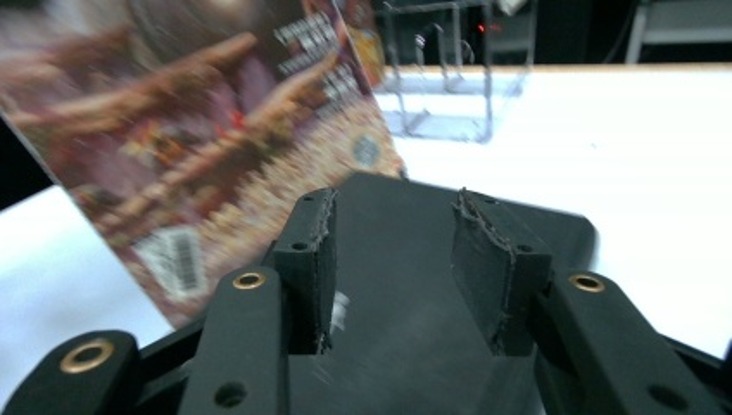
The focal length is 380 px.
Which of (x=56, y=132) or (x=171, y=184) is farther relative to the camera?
(x=171, y=184)

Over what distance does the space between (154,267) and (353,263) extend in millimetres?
105

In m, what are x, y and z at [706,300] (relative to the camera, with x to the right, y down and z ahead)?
(0.158, 0.043, 0.172)

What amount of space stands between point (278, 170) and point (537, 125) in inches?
9.07

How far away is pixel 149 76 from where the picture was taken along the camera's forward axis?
0.193 m

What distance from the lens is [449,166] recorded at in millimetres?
305

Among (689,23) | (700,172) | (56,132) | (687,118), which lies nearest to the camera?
(56,132)

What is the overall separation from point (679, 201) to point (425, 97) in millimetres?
264

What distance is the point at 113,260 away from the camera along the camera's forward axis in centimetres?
30.1

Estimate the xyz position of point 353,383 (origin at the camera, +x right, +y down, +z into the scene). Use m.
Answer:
(-0.004, 0.064, 0.136)

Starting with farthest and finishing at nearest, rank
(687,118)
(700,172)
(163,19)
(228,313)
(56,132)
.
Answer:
(687,118), (700,172), (163,19), (56,132), (228,313)

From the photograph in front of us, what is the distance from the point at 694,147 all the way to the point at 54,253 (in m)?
0.516

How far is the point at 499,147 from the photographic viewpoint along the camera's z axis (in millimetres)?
313

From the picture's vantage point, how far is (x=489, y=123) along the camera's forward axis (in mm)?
308

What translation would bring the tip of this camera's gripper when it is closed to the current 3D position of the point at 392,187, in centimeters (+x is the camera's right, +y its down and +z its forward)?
(0.8, -1.8, 11.8)

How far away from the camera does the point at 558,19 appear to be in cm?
151.0

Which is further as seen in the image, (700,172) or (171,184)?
(700,172)

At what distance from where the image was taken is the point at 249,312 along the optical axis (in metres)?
0.062

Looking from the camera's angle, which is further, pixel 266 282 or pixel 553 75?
pixel 553 75

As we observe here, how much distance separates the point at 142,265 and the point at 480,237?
179mm

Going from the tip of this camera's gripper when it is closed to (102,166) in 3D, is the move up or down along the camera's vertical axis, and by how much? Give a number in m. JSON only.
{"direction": "up", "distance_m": 0.026}

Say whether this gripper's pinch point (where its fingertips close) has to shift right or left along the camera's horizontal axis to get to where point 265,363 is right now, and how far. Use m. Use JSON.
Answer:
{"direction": "left", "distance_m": 0.023}

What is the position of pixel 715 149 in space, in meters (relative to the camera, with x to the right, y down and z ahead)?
(0.239, -0.039, 0.254)

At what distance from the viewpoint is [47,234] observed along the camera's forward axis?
0.360m

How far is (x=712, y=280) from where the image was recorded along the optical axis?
0.588 feet

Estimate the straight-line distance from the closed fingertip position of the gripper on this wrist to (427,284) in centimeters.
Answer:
6.3

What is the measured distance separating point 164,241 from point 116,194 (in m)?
0.033
